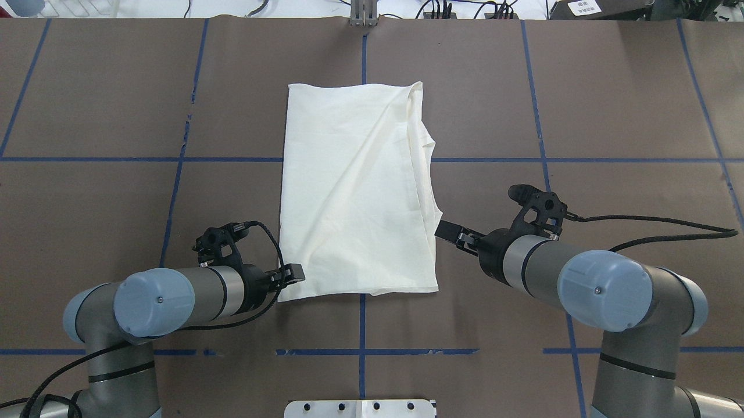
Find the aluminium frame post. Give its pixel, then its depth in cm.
(362, 13), 99.1 cm
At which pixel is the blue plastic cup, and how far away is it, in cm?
(26, 8), 107.9 cm
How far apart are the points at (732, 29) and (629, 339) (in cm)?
105.1
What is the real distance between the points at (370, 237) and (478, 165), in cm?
29.1
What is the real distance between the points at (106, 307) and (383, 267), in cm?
45.7
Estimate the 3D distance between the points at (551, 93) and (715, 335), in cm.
59.8
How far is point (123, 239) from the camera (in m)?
0.828
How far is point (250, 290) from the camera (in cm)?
60.1
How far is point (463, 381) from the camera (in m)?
0.741
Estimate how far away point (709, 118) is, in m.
0.942
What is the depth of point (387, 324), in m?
0.773
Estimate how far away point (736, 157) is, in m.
0.908
